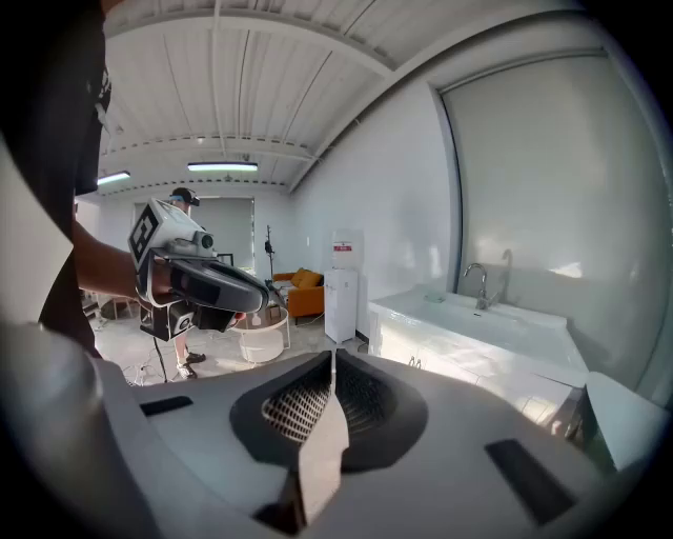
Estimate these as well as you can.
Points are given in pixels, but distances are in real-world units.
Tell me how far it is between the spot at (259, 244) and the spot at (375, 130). 3.47m
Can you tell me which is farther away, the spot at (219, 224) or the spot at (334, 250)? the spot at (219, 224)
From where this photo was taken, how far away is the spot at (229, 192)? 3.32m
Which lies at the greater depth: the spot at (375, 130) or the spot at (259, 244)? the spot at (259, 244)
